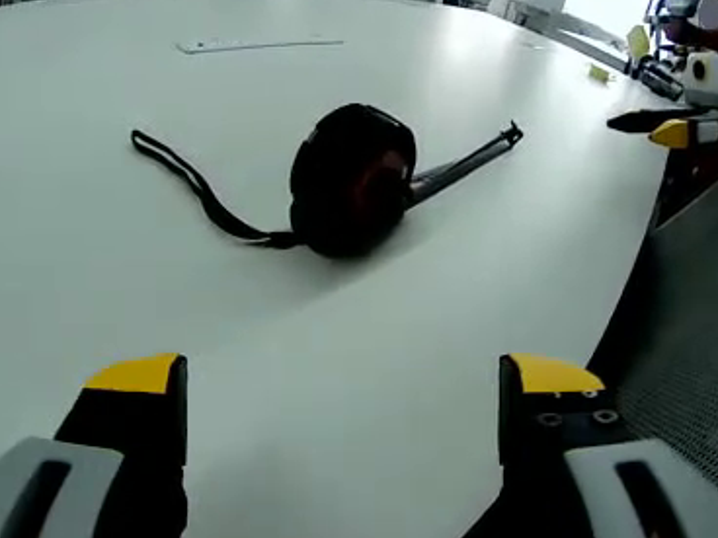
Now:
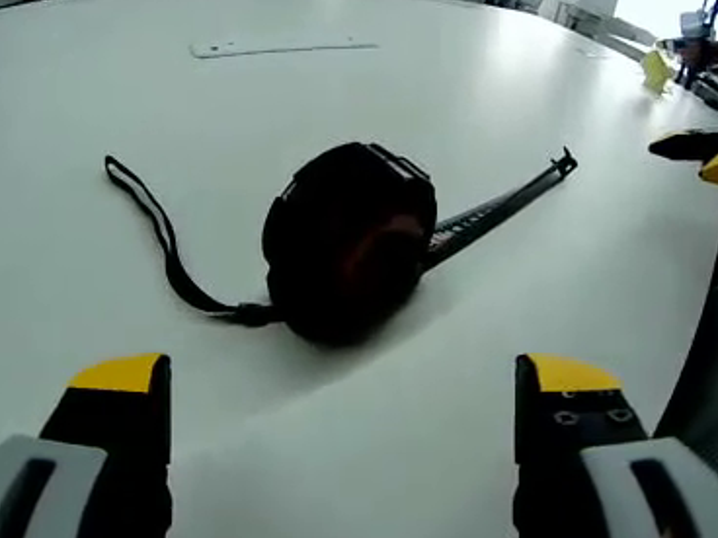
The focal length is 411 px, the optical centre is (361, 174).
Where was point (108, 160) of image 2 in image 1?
[134, 134]
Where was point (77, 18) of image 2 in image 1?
[58, 19]
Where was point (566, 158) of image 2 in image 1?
[513, 130]
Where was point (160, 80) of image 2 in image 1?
[158, 72]
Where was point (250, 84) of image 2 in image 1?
[239, 75]
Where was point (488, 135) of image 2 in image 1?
[447, 114]
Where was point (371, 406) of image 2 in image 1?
[382, 302]
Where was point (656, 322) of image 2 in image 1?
[600, 252]
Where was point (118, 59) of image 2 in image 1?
[112, 54]
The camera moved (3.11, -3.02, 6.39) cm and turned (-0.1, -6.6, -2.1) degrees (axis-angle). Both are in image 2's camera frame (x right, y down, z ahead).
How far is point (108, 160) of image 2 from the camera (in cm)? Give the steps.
Same point in image 1: (134, 134)
Lens distortion: too large to triangulate
Depth: about 25.9 cm
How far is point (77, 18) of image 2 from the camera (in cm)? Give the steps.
Same point in image 1: (58, 19)
Lens distortion: too large to triangulate
Depth: about 59.2 cm
